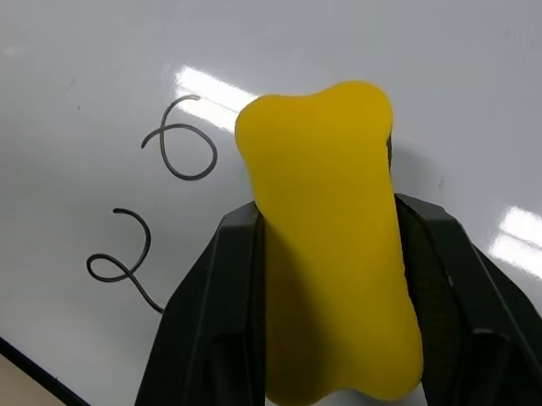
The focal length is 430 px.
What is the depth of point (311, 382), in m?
0.085
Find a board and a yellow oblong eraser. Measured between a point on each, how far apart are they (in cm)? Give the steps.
Board: pixel (499, 42), depth ≈ 12.5 cm
Yellow oblong eraser: pixel (341, 322), depth ≈ 8.3 cm
Offset across the image ≈ 8.5 cm
Depth offset = 12.5 - 8.3 = 4.2 cm
Distance = √(offset across the image² + depth offset²) = √(8.5² + 4.2²) = 9.5 cm
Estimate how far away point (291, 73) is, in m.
0.140
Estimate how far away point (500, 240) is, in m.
0.115
